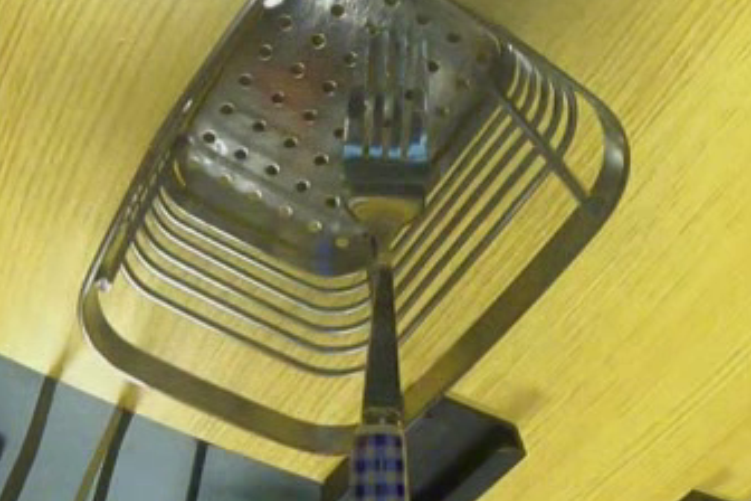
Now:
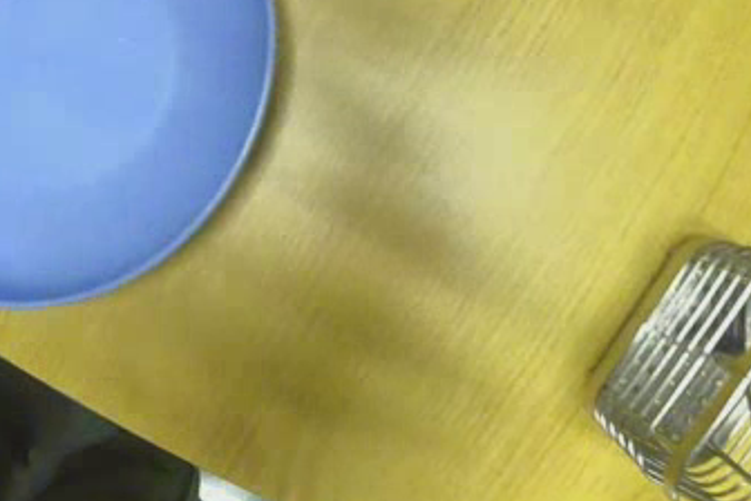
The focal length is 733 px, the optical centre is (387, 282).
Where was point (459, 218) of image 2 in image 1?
out of view
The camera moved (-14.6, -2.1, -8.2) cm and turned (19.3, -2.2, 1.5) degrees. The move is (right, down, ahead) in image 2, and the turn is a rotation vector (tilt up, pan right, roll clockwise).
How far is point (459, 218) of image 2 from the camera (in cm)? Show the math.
Same point in image 1: out of view, so can't triangulate
Estimated depth ≈ 29.4 cm
